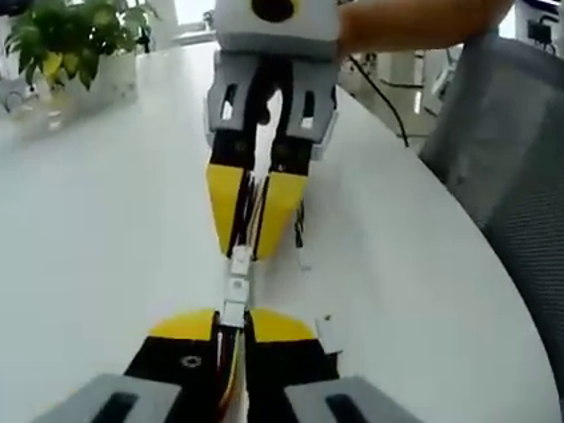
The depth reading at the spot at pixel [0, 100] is 0.679 metres.
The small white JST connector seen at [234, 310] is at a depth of 0.124 metres.
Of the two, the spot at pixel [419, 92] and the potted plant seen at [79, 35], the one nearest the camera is the potted plant seen at [79, 35].
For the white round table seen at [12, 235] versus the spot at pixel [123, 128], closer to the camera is the white round table seen at [12, 235].
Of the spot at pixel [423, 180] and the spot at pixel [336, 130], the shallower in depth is the spot at pixel [423, 180].
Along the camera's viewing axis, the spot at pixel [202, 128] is 0.381 metres out.
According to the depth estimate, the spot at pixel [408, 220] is 0.225 metres from the camera.
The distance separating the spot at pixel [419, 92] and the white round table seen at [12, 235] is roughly 3.874 metres.
